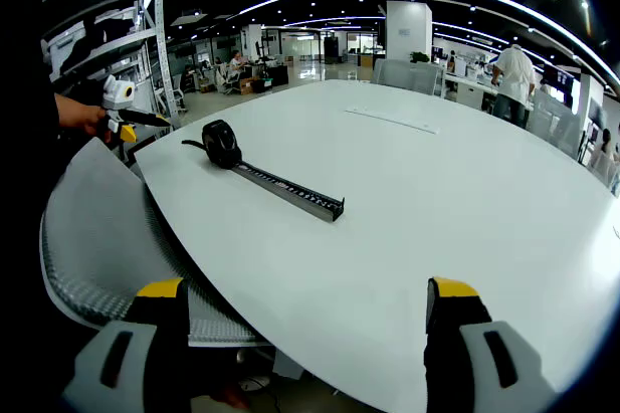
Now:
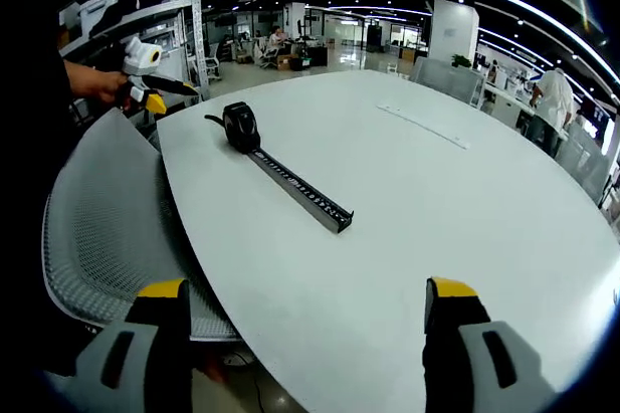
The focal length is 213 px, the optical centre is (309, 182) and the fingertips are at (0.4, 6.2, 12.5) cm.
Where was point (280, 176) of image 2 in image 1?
[268, 182]
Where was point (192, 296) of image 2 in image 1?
[195, 299]
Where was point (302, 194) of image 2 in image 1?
[292, 194]
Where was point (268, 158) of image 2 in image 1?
[252, 168]
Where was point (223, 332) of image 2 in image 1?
[237, 335]
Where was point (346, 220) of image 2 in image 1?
[338, 208]
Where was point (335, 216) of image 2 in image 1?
[327, 206]
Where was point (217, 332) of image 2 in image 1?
[229, 335]
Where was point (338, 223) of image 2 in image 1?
[332, 212]
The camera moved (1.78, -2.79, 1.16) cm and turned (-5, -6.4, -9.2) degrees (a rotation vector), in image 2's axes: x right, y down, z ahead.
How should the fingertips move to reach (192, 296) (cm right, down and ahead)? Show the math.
Match in image 1: (195, 299)
Lens distortion: too large to triangulate
Estimated depth ≈ 17.5 cm
Right of the camera ≈ -12.3 cm
Down from the camera ≈ 12.1 cm
From the fingertips = (right, down, depth) - fingertips = (-12.3, 12.1, 17.5) - (0.4, 6.2, 12.5) = (-12.7, 5.9, 5.0) cm
Between the fingers? no
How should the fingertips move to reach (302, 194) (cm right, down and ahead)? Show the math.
Match in image 1: (292, 194)
Lens distortion: small
With the camera's turn undone = (292, 194) rotated by (5, 6.4, 9.2) degrees = (316, 174)
Parallax in y = 174 - 194 = -20 px
Pixels from centre = 174 - 182 = -8 px
Depth = (focal length * move down - pixels from centre * move ahead) / parallax = (213 * (-2.79) - (-8) * 1.16) / (-20) = (-594.27 - (-9.28)) / (-20) = -584.99 / (-20) = 29.2 cm
Right of the camera = (x - centre x) * depth / focal length = (302 - 309) * 29.2 / 213 = -1.0 cm
Down from the camera = (y - centre y) * depth / focal length = (194 - 182) * 29.2 / 213 = 1.6 cm
From the fingertips = (right, down, depth) - fingertips = (-1.0, 1.6, 29.2) - (0.4, 6.2, 12.5) = (-1.4, -4.6, 16.7) cm
Between the fingers? no
